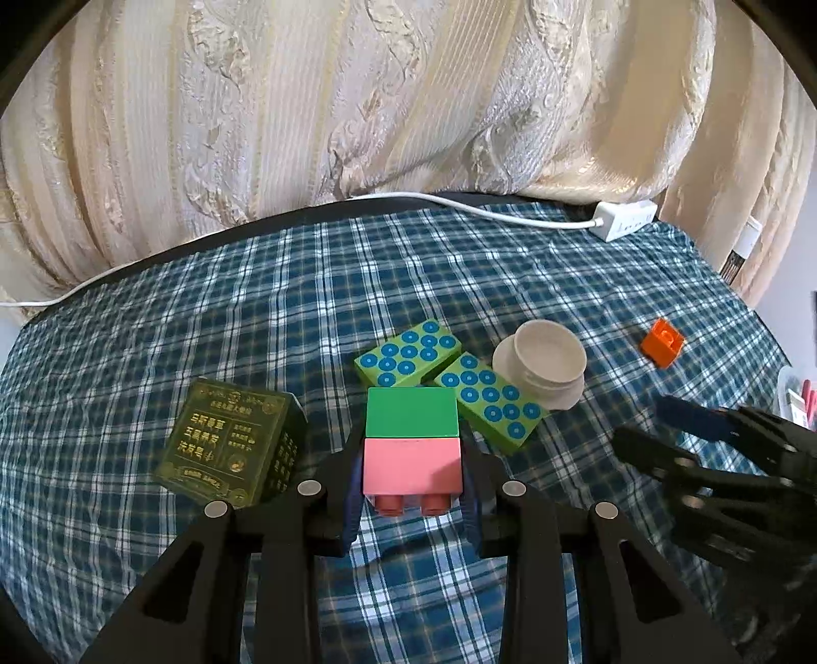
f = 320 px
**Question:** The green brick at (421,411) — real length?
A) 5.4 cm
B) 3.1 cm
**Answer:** B) 3.1 cm

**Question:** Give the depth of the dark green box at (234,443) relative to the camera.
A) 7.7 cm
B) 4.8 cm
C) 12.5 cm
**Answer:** C) 12.5 cm

